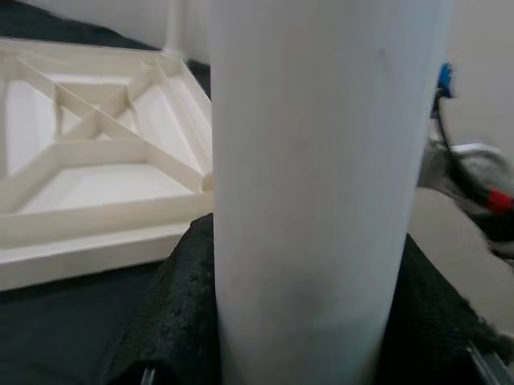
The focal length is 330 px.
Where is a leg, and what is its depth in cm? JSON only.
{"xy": [314, 200], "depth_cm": 5.3}
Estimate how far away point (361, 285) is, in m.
0.056
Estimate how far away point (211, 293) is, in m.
0.063
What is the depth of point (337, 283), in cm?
5.5
